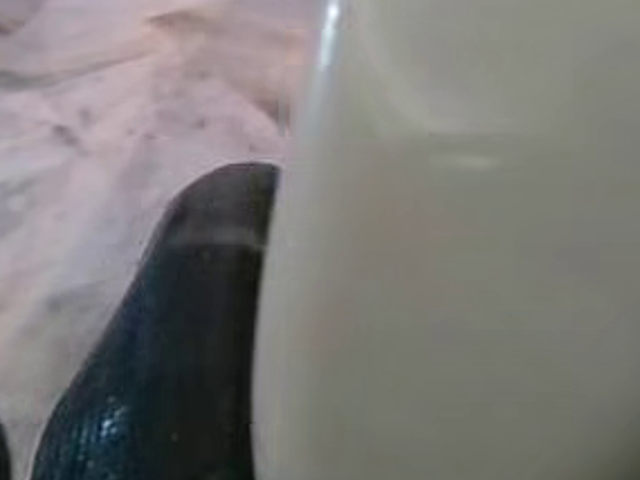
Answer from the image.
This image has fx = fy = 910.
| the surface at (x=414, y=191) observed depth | 2.8 in |
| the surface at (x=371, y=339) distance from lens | 3.3 in |
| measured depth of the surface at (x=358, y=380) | 3.3 in |
